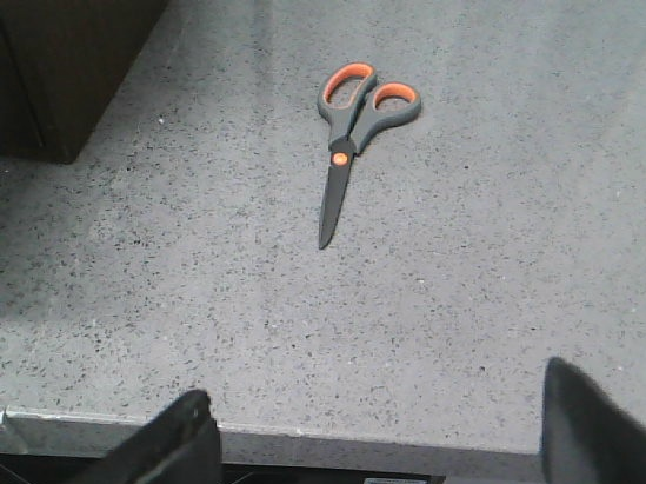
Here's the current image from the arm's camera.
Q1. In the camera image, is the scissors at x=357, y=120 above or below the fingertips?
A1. Above.

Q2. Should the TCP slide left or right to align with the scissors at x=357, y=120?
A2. Left.

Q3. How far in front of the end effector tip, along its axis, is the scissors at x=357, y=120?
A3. 35.6 cm.

